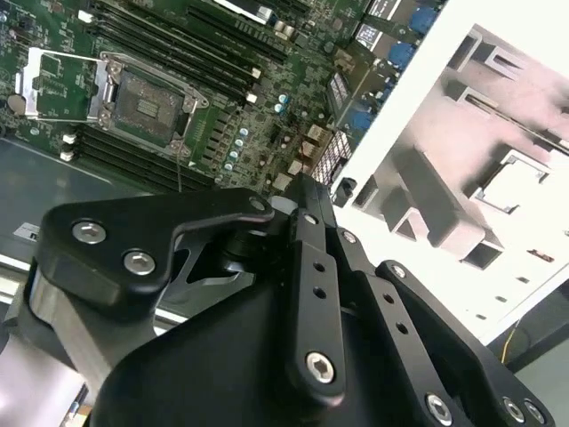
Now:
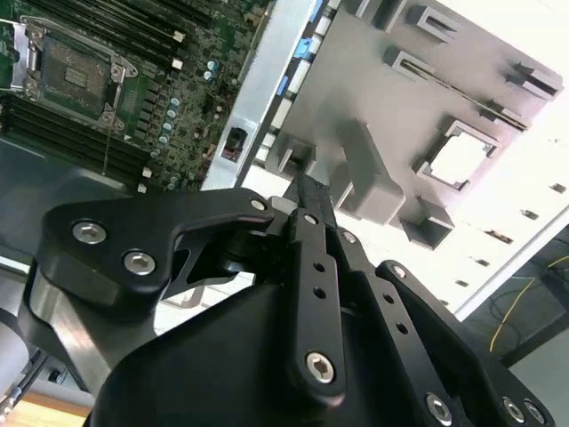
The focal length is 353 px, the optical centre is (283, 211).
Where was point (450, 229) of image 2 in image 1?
[500, 252]
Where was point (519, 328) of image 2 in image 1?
[530, 332]
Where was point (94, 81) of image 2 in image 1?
[165, 112]
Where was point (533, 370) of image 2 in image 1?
[544, 373]
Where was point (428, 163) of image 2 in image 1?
[481, 188]
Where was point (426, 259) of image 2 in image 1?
[469, 276]
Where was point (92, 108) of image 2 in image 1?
[160, 137]
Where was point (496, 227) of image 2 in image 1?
[539, 247]
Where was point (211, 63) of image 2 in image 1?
[282, 96]
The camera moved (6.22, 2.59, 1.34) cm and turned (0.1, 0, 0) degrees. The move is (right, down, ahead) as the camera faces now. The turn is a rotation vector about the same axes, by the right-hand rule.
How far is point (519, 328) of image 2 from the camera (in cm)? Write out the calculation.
Same point in image 1: (530, 332)
Lens distortion: small
Without the rotation = (530, 332) rotated by (-0.1, 0, 0) degrees = (530, 333)
Disparity in x = 530 - 519 = 11 px
Pixels from centre = 530 - 283 = 247 px
Depth = (focal length · move right - pixels from centre · move ahead) / disparity = (353 · 6.22 - 247 · 1.34) / 11 = (2195.66 - 330.98) / 11 = 1864.68 / 11 = 169.5 cm
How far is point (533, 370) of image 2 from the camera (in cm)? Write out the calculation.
Same point in image 1: (544, 373)
Lens distortion: small
Without the rotation = (544, 373) rotated by (-0.1, 0, 0) degrees = (544, 374)
Disparity in x = 544 - 533 = 11 px
Pixels from centre = 544 - 283 = 261 px
Depth = (focal length · move right - pixels from centre · move ahead) / disparity = (353 · 6.22 - 261 · 1.34) / 11 = (2195.66 - 349.74) / 11 = 1845.92 / 11 = 167.8 cm
